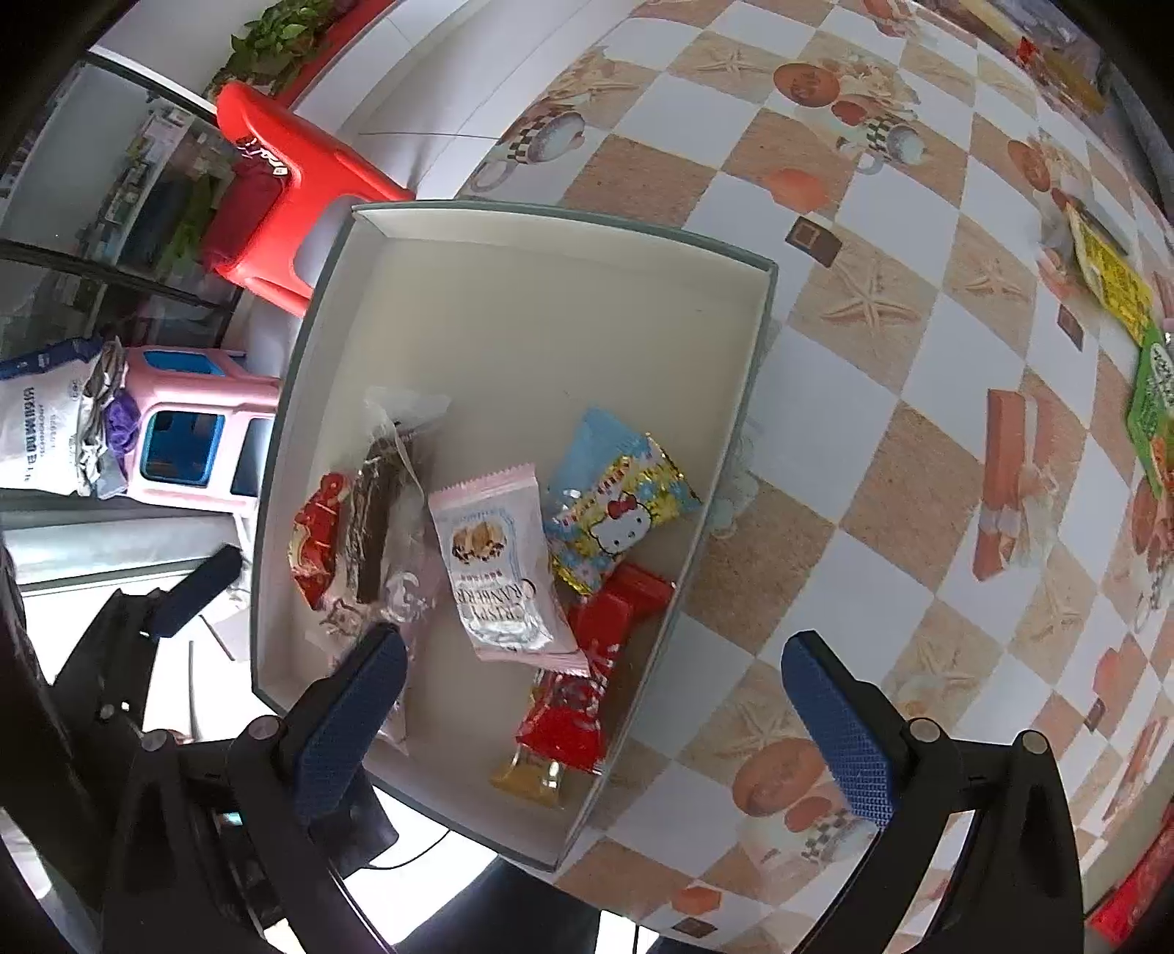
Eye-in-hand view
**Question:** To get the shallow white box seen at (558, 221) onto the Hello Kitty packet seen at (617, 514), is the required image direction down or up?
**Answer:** Down.

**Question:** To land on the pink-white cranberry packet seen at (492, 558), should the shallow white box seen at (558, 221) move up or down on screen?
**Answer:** Down.

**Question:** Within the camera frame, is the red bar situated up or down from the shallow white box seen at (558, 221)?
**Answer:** Down.

